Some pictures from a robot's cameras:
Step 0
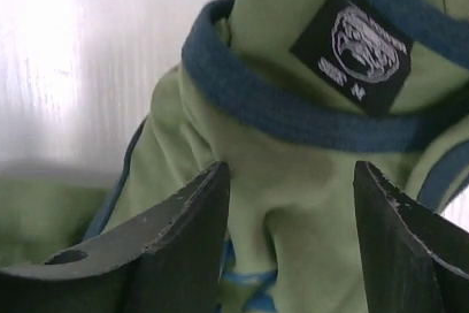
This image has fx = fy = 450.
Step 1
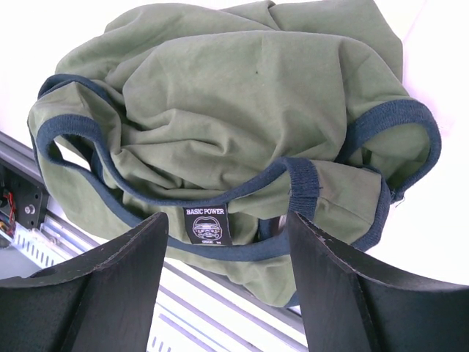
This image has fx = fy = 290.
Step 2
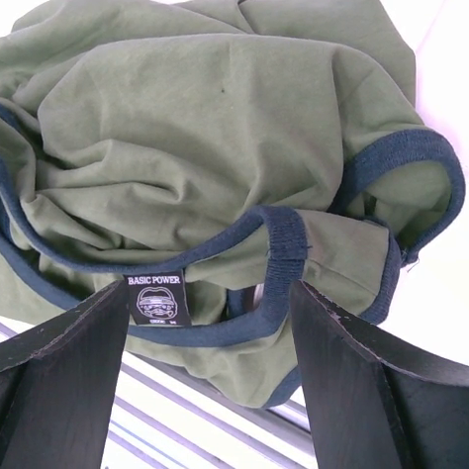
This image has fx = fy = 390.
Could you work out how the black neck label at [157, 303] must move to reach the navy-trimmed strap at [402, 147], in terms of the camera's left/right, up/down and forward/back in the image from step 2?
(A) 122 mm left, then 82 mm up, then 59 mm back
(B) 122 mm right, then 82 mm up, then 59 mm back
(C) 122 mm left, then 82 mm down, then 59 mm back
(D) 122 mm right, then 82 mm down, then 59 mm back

B

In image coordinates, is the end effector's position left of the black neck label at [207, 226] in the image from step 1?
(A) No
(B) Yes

A

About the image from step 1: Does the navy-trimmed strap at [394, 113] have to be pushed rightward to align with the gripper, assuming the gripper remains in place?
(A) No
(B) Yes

A

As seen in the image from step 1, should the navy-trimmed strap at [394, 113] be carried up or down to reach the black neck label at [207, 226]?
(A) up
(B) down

B

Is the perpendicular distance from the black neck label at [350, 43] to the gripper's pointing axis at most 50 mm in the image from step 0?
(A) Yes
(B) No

A

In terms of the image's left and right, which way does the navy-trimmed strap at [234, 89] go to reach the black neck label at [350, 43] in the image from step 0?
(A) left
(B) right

B

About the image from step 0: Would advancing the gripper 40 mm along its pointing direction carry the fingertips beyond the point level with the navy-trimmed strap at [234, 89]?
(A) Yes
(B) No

A

